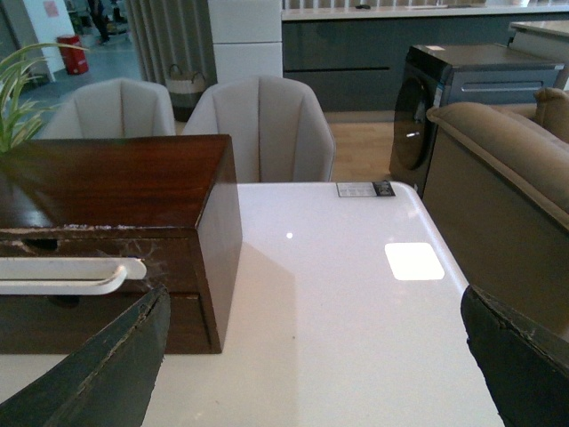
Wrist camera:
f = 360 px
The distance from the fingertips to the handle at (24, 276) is 40 centimeters.
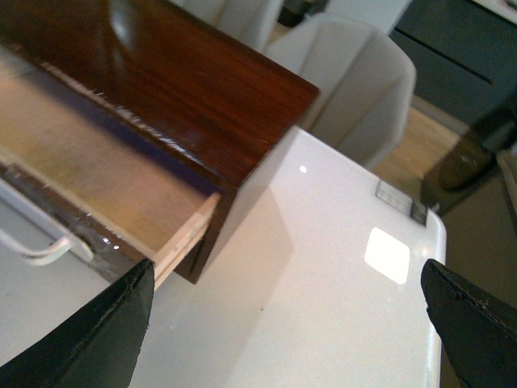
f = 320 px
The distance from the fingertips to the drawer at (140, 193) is 29 centimeters.
